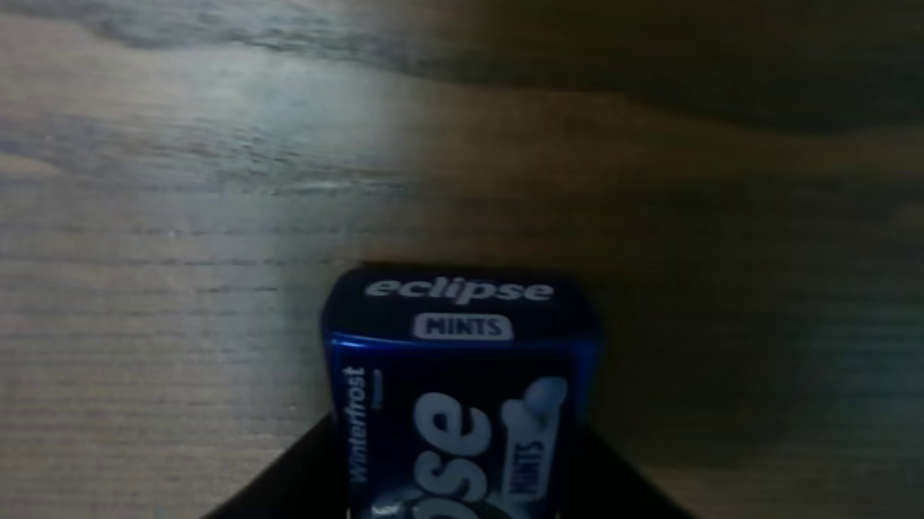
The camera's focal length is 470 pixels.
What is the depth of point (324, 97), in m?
0.069
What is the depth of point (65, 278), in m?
0.080
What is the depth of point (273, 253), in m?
0.079
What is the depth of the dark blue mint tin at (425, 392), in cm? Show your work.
True span ~ 3.5 cm
Endpoints: (332, 392), (588, 392)
Span in the image = 588 - 332 = 256 px
Distance from the camera = focal length * true span / span in the image = 470 * 3.5 / 256 = 6.4 cm
